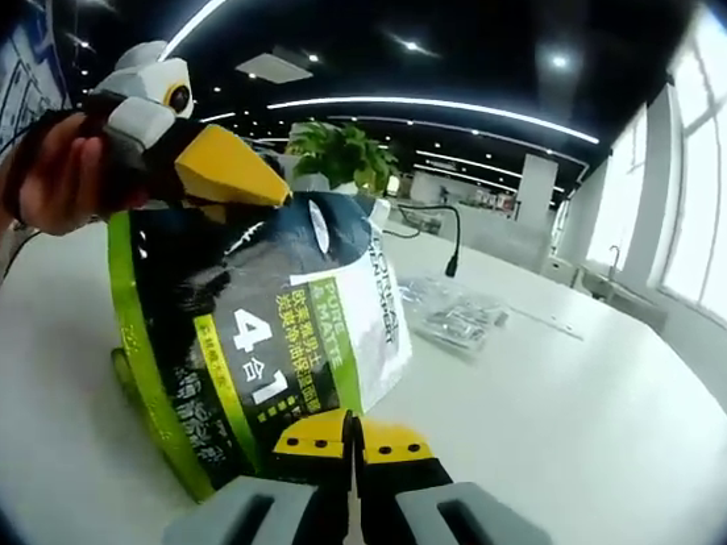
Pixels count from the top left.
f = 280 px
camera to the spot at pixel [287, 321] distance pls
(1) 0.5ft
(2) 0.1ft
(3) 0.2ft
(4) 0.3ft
4
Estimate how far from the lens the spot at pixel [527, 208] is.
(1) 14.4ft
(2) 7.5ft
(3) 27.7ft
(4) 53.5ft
1
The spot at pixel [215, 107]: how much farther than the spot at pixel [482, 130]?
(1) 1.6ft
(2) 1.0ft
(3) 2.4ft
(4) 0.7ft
3
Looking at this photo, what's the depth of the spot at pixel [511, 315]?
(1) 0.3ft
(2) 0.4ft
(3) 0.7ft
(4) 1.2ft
4
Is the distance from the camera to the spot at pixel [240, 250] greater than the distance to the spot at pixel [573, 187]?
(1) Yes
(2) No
2
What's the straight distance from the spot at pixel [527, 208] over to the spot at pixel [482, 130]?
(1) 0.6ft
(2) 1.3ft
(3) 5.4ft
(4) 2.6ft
3
